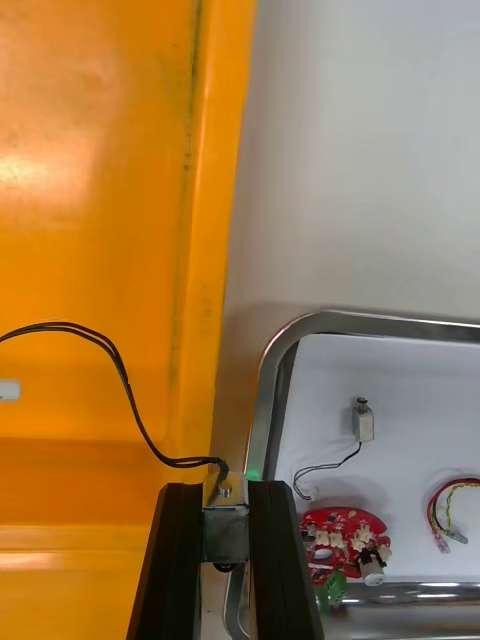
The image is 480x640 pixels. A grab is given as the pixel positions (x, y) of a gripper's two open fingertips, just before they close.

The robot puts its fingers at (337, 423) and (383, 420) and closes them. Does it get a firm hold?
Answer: Yes

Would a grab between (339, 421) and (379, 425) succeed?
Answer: Yes

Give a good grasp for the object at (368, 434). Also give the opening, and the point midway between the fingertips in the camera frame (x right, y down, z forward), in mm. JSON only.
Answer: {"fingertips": [[336, 418], [384, 413]], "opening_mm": 34, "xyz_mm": [88, 72, 266]}

